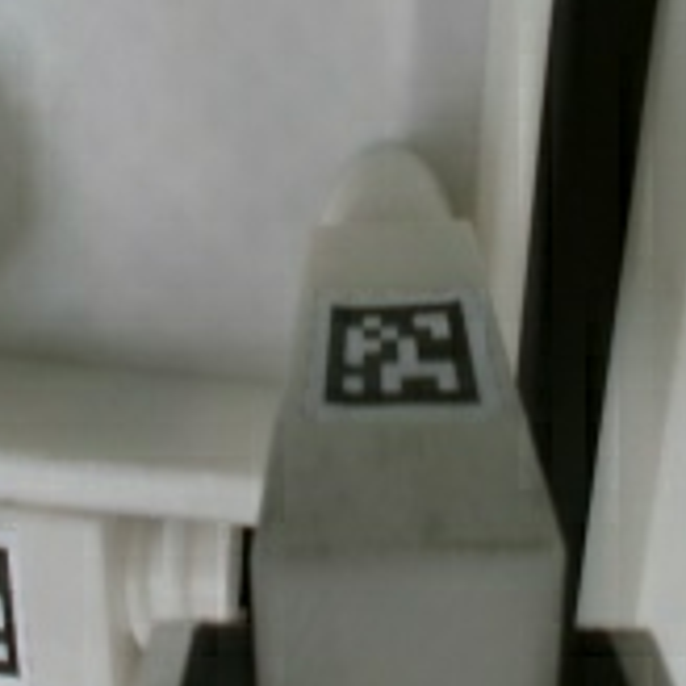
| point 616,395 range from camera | 6.1in |
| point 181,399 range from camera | 6.1in |
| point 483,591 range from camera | 2.5in |
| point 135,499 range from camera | 5.4in |
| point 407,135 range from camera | 5.8in |
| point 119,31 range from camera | 5.7in |
